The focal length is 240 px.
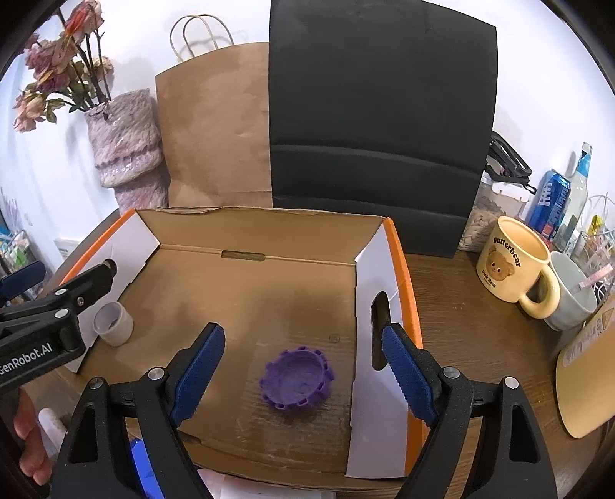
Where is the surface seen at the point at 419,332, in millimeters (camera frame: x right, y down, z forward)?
(70, 44, 126)

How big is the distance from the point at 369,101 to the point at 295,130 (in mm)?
84

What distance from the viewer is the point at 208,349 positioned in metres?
0.091

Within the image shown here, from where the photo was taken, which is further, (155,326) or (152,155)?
(152,155)

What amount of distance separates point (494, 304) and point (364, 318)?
7.23 inches

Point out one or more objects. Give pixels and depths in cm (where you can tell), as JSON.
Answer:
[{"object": "wood-grain desk", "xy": [481, 326], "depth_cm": 19.9}, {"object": "rough purple cup", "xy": [296, 378], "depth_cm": 16.2}, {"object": "glossy ceramic mug", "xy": [511, 265]}, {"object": "matt corrugated cardboard box", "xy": [269, 276], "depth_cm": 26.0}]

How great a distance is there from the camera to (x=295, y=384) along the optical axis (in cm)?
15.8

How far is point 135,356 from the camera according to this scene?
174 mm

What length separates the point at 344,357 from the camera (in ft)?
0.616

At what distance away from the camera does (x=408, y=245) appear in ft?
0.942

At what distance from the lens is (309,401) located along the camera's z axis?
0.472 feet

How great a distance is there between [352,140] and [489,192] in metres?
0.190

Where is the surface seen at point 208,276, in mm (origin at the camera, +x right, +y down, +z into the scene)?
(-112, 19, 261)

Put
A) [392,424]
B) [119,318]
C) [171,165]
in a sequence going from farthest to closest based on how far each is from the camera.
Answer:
[171,165]
[119,318]
[392,424]

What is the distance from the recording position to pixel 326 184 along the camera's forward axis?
258mm

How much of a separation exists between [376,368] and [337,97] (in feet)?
0.804

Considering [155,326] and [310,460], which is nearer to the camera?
[310,460]

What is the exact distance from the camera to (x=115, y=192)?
30.4 cm
